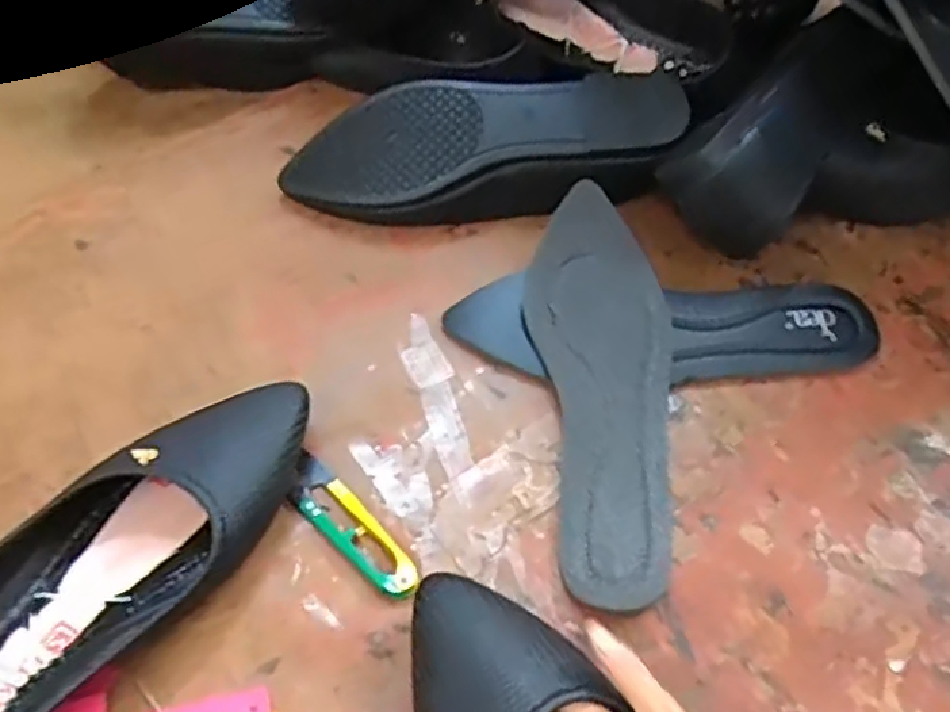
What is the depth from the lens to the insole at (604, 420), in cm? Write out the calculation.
Edges: (577, 182), (639, 608)
Actual size across the line of sight ~ 22.7 cm
Size in the image = sqrt((639 - 577)**2 + (608 - 182)**2) = 430 px
Focal length ~ 800 px
Depth = focal length * actual size / size in the image = 800 * 22.7 / 430 = 42.2 cm
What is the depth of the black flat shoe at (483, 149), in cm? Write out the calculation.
Edges: (293, 157), (674, 144)
Actual size across the line of sight ~ 23.8 cm
Size in the image = sqrt((674 - 293)**2 + (157 - 144)**2) = 381 px
Depth = focal length * actual size / size in the image = 800 * 23.8 / 381 = 50.0 cm
